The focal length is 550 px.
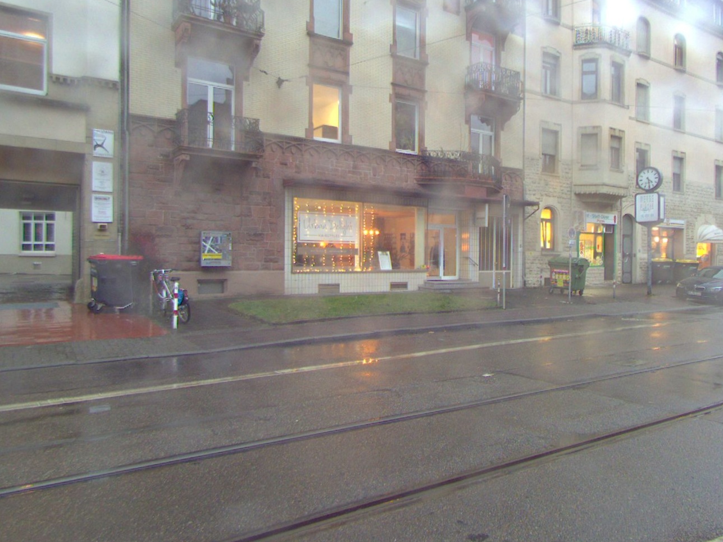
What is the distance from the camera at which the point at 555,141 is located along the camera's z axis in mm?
25634

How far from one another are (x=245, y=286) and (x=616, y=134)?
1971 centimetres

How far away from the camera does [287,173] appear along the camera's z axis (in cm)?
1829

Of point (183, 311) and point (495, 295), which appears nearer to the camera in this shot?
point (183, 311)

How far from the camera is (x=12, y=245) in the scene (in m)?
34.5

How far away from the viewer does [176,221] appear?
16418 millimetres

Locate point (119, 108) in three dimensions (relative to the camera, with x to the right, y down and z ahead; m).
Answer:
(-6.73, -4.35, 15.51)

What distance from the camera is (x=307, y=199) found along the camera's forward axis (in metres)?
19.5

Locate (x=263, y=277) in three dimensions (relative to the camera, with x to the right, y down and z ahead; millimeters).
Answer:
(-3129, 205, 17887)

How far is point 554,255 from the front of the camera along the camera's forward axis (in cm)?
2158

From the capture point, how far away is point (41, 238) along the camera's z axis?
34794 mm

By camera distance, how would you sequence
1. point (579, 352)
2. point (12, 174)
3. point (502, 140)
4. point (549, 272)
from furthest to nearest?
point (502, 140) > point (549, 272) > point (12, 174) > point (579, 352)

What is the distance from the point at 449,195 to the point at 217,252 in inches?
379

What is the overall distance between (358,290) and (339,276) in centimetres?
253

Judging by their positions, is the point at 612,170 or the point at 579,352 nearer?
the point at 579,352

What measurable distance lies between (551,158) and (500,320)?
14.8 meters

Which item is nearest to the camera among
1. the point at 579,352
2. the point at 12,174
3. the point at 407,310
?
the point at 579,352

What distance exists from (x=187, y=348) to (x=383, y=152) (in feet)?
37.8

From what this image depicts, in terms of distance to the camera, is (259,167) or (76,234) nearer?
(76,234)

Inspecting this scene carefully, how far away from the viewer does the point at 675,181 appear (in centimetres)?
3201

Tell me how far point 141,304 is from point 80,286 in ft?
10.3

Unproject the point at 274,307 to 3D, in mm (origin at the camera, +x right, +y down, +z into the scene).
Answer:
(-2014, 808, 13013)

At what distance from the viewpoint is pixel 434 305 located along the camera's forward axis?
14493mm
